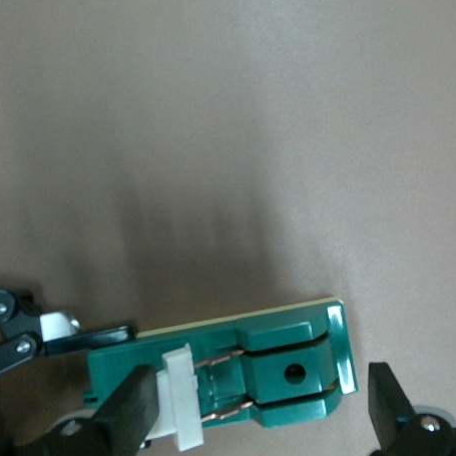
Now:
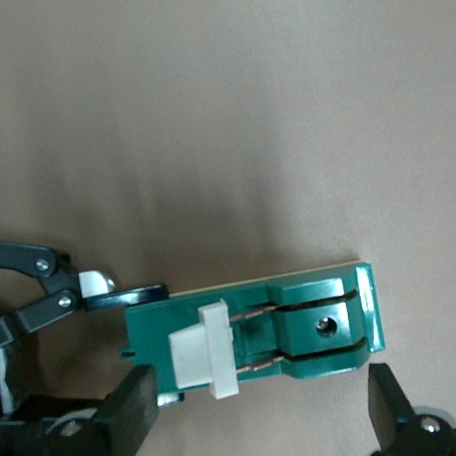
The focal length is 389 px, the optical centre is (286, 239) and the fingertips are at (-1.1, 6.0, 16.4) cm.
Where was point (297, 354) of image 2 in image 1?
[264, 401]
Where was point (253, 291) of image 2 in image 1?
[221, 333]
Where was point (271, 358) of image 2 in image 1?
[238, 404]
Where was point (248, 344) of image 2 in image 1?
[216, 388]
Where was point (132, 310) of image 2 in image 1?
[95, 353]
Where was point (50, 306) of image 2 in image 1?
[7, 352]
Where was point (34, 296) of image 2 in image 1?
out of view
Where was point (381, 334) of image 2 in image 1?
[354, 375]
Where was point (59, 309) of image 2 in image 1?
[17, 355]
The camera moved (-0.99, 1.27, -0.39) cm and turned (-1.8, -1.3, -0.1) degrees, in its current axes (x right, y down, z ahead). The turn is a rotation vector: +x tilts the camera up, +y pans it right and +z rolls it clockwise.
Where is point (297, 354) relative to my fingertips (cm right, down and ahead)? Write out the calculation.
Same point in image 1: (264, 401)
Lens distortion: small
Without the rotation = (264, 401) rotated by (1.8, 1.3, 0.1) degrees = (273, 387)
Parallax in y = 387 - 354 = 33 px
Pixels from centre = 387 - 239 = 148 px
Depth = (focal length * move down - pixels from centre * move ahead) / parallax = (389 * 1.27 - 148 * (-0.39)) / 33 = (494.03 - (-57.72)) / 33 = 551.75 / 33 = 16.7 cm
Right of the camera = (x - centre x) * depth / focal length = (297 - 286) * 16.7 / 389 = 0.5 cm
Down from the camera = (y - centre y) * depth / focal length = (354 - 239) * 16.7 / 389 = 4.9 cm
Offset = (right, down, depth) - fingertips = (0.5, 4.9, 16.7) - (-1.1, 6.0, 16.4) = (1.6, -1.1, 0.3) cm
Between the fingers? yes
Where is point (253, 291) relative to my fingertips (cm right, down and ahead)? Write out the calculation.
Same point in image 1: (221, 333)
Lens distortion: small
Without the rotation = (221, 333) rotated by (1.8, 1.3, 0.1) degrees = (230, 320)
Parallax in y = 320 - 291 = 29 px
Pixels from centre = 320 - 239 = 81 px
Depth = (focal length * move down - pixels from centre * move ahead) / parallax = (389 * 1.27 - 81 * (-0.39)) / 29 = (494.03 - (-31.59)) / 29 = 525.62 / 29 = 18.1 cm
Right of the camera = (x - centre x) * depth / focal length = (253 - 286) * 18.1 / 389 = -1.5 cm
Down from the camera = (y - centre y) * depth / focal length = (291 - 239) * 18.1 / 389 = 2.4 cm
Offset = (right, down, depth) - fingertips = (-1.5, 2.4, 18.1) - (-1.1, 6.0, 16.4) = (-0.4, -3.6, 1.7) cm
Between the fingers? no
